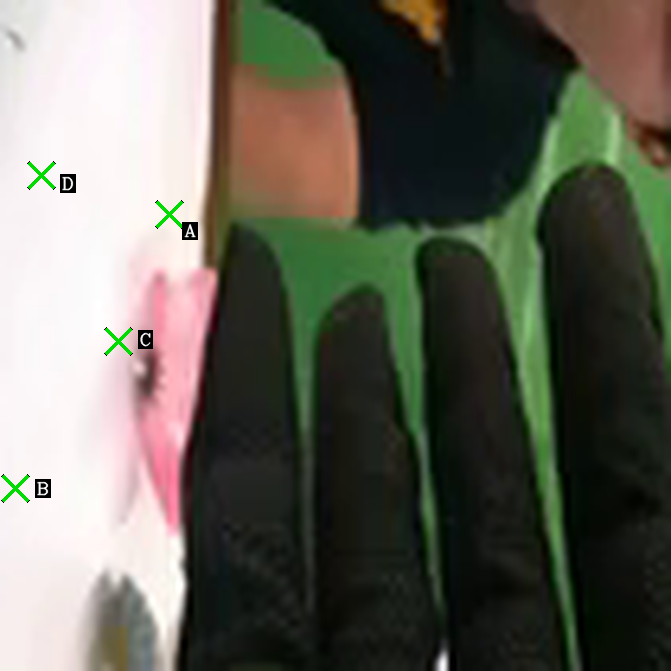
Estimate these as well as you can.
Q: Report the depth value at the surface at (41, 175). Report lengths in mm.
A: ~261 mm
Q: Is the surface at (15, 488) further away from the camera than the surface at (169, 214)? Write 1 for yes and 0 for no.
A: 0
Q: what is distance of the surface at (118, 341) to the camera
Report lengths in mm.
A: ~337 mm
